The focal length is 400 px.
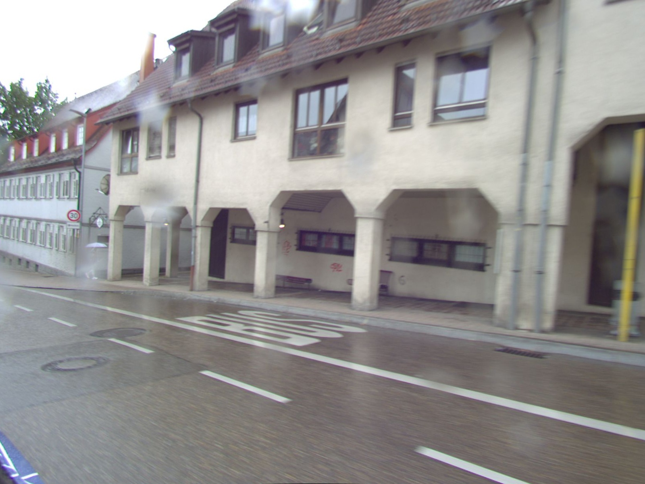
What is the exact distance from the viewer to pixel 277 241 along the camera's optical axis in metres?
12.2

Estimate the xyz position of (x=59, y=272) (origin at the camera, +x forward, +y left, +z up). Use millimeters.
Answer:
(22703, 15039, -1720)

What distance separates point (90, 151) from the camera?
20482 millimetres

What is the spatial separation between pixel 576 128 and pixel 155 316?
1537 cm

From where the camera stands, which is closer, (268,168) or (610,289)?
(610,289)

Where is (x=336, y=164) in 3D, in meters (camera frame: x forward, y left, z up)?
(10.30, -0.36, 1.93)

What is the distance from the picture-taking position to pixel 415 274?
1216 centimetres

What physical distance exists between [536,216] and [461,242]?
4.04 meters

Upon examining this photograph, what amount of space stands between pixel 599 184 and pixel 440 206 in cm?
381

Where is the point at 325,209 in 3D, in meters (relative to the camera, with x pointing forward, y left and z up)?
(14.33, -0.09, 1.12)

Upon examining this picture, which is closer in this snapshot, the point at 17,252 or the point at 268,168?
the point at 268,168

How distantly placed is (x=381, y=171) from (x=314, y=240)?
5.83 m

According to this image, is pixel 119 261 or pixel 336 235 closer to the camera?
pixel 336 235

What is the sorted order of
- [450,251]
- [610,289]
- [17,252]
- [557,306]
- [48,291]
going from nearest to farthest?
[557,306] → [610,289] → [450,251] → [48,291] → [17,252]

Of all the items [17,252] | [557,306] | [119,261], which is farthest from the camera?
[17,252]

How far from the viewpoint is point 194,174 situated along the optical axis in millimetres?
14316

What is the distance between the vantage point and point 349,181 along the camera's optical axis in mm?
10037

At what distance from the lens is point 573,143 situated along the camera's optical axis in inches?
278

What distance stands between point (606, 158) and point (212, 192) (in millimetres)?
11102

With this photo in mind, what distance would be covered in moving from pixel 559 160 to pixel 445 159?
6.85ft

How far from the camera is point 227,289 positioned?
49.7ft

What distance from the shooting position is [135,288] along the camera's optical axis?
1608cm

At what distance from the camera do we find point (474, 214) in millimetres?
11069
